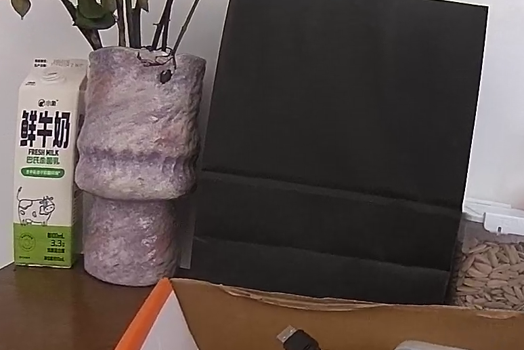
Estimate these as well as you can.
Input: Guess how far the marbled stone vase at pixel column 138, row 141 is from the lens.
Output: Around 17.9 inches.
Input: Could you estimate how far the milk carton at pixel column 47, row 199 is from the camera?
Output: Around 19.6 inches.
